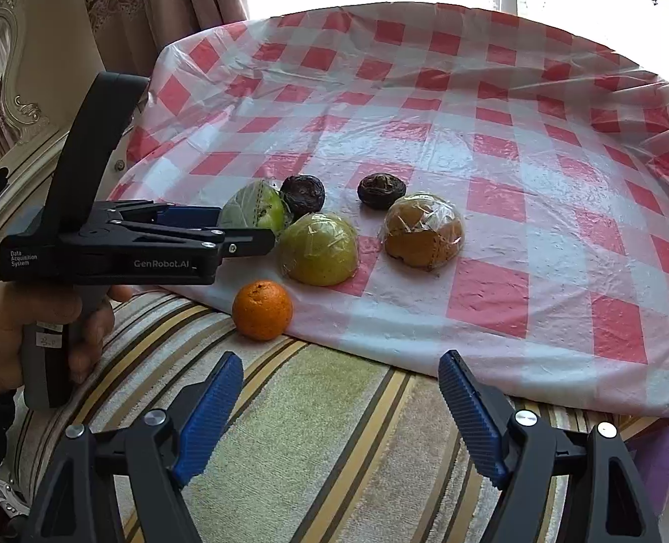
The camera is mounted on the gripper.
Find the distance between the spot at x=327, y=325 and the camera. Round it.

8in

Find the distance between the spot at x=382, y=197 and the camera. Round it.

10in

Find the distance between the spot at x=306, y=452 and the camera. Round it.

5in

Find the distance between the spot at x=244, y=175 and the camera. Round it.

13in

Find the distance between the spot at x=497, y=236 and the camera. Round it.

9in

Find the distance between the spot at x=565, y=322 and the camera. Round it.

6in

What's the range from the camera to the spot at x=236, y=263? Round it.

9in

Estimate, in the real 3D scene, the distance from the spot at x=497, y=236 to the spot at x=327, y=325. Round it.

6in

